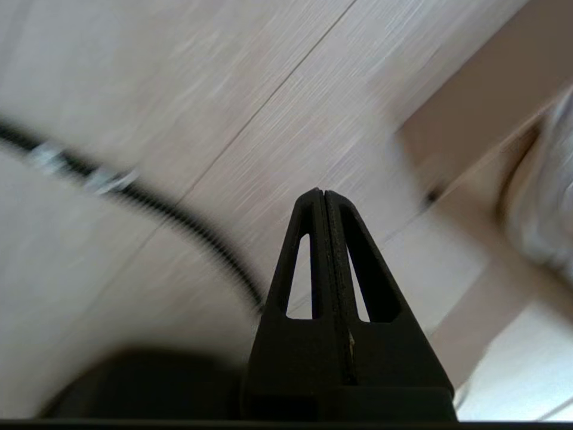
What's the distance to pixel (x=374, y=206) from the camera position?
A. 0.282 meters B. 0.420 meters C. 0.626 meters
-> B
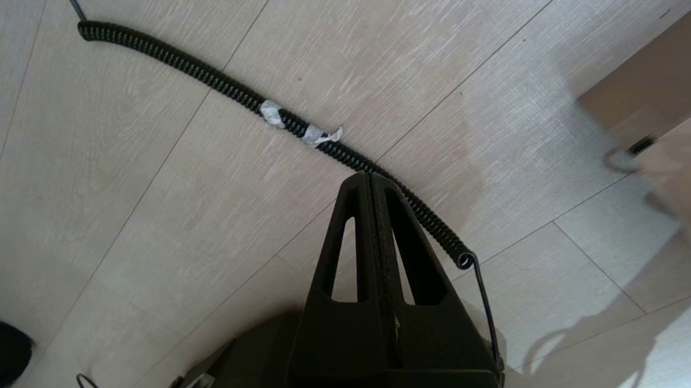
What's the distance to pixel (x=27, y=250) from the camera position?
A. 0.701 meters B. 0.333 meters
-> A
